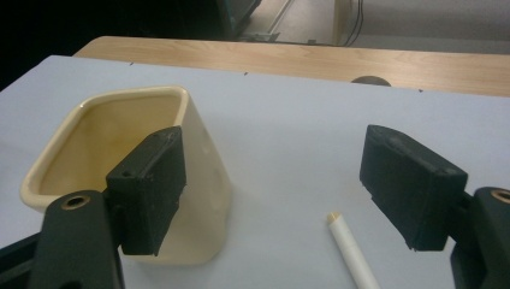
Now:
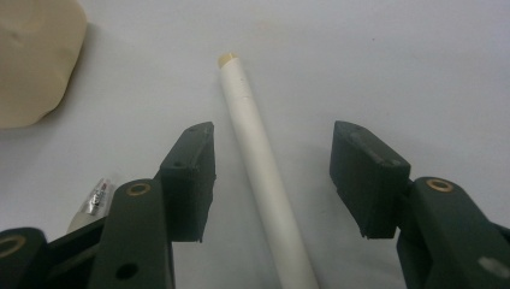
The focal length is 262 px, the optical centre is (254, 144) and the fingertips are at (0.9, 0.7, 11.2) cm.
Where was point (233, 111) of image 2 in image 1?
[347, 257]
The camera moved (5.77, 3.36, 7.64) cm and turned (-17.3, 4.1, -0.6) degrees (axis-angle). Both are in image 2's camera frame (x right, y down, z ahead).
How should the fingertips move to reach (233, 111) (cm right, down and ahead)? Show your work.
Match in image 1: (347, 257)
Lens distortion: small
With the camera's turn undone = (347, 257) rotated by (17.3, -4.1, 0.6) degrees = (319, 171)
Parallax in x = 319 - 233 = 86 px
Pixels from centre = 319 - 254 = 65 px
Depth = (focal length * move right - pixels from centre * move ahead) / parallax = (262 * 5.77 - 65 * 7.64) / 86 = (1511.74 - 496.6) / 86 = 1015.14 / 86 = 11.8 cm
Right of the camera = (x - centre x) * depth / focal length = (233 - 254) * 11.8 / 262 = -0.9 cm
Down from the camera = (y - centre y) * depth / focal length = (111 - 144) * 11.8 / 262 = -1.5 cm
Offset = (right, down, depth) - fingertips = (-0.9, -1.5, 11.8) - (0.9, 0.7, 11.2) = (-1.8, -2.2, 0.6) cm
Between the fingers? no
